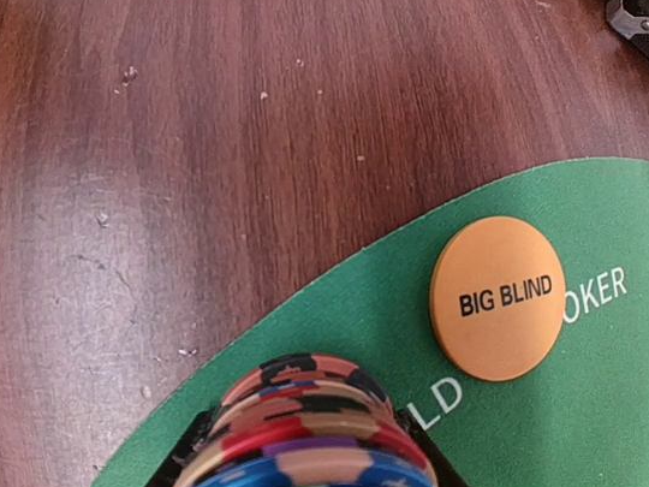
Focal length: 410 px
Whether the orange BIG BLIND disc at (499, 275) is to the gripper's right.
A: Yes
B: No
A

Measured only along the gripper's pointing direction, how far away from the fingertips is the orange BIG BLIND disc at (499, 275)?
A: 9.3 centimeters
B: 2.8 centimeters
C: 5.1 centimeters
B

